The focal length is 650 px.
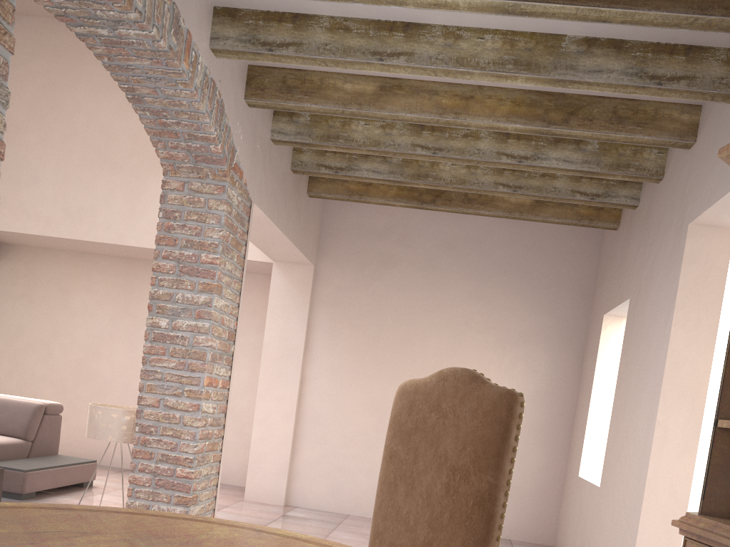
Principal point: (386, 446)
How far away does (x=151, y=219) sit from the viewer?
6.11m

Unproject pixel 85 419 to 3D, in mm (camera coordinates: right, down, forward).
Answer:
(-3270, -291, 7003)

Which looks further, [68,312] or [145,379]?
[68,312]

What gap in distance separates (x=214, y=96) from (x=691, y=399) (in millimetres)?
2963

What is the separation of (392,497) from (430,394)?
1.17 feet

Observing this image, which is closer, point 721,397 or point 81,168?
point 721,397

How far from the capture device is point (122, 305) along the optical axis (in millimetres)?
6893

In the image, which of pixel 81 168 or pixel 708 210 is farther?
pixel 81 168

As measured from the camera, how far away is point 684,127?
3.48m

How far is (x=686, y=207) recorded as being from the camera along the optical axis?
3.49 m

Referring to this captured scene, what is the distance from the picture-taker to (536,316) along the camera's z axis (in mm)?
5800

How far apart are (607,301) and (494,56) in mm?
2513

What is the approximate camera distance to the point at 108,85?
20.0ft

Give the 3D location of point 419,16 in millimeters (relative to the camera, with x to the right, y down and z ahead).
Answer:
(153, -2011, 3024)

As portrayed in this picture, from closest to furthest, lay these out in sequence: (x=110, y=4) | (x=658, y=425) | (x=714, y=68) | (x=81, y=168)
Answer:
(x=110, y=4) < (x=714, y=68) < (x=658, y=425) < (x=81, y=168)

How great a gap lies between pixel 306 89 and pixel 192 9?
83cm

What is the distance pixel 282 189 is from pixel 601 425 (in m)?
3.06

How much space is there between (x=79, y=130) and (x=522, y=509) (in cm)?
549

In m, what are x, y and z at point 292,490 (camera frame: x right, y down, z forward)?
(-0.89, 0.42, 6.11)

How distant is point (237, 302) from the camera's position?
409 centimetres

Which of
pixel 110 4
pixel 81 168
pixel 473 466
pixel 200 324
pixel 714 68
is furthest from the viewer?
pixel 81 168

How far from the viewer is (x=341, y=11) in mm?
3069

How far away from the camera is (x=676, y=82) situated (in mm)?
2969
